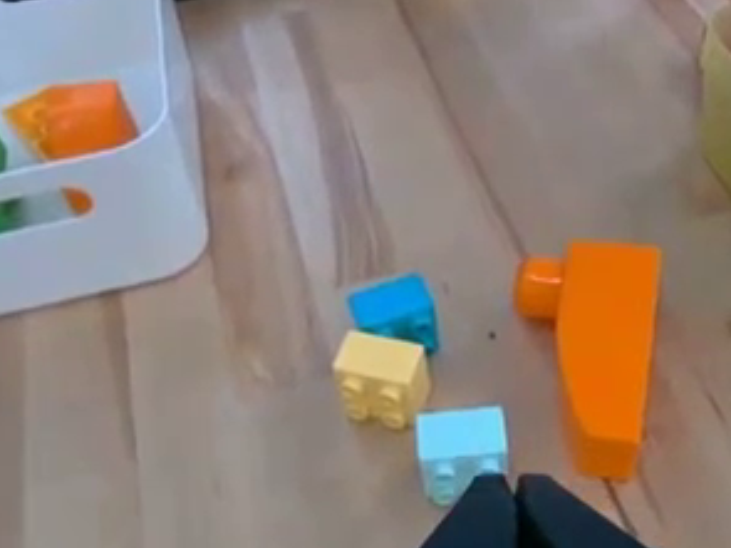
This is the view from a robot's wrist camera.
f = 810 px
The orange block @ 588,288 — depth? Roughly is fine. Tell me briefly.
Roughly 0.32 m from the viewpoint.
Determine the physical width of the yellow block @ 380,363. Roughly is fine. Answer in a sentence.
I'd put it at 0.04 m.
